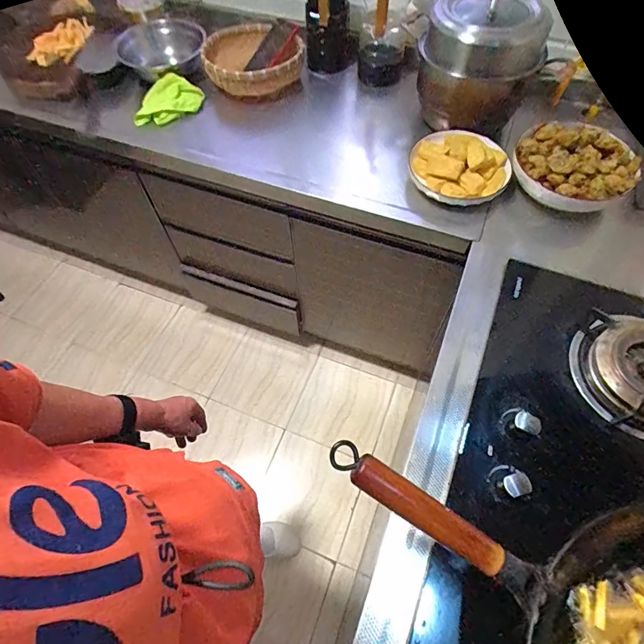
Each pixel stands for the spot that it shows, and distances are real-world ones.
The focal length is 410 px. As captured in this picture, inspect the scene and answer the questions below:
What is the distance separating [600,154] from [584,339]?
1.183 ft

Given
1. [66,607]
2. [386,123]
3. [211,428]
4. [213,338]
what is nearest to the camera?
[66,607]

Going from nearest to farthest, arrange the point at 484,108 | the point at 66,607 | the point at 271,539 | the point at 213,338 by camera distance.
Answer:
1. the point at 66,607
2. the point at 484,108
3. the point at 271,539
4. the point at 213,338

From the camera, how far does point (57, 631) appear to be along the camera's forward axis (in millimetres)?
191

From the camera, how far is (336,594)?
114.9 cm

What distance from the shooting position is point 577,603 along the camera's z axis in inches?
16.78

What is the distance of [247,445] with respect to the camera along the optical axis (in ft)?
4.52

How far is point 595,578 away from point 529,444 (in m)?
0.18

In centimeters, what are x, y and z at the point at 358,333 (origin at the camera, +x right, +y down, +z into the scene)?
(12.3, 3.9, 138.8)

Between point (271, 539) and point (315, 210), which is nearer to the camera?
point (315, 210)

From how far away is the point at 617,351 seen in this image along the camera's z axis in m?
0.63

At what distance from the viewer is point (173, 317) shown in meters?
1.61

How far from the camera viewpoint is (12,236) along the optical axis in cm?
182.2

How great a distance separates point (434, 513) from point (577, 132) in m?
0.75

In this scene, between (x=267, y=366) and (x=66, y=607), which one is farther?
(x=267, y=366)

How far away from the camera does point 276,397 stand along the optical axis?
4.703ft

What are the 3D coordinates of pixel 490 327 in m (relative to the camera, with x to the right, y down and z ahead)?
(0.286, 0.009, 0.697)

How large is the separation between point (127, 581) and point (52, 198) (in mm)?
1795

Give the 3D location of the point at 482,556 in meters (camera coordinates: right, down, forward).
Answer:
(0.144, 0.212, 0.372)

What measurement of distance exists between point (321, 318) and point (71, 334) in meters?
1.03

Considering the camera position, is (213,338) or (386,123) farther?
(213,338)

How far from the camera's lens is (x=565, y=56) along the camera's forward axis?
2.617ft

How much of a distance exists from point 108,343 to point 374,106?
1301mm
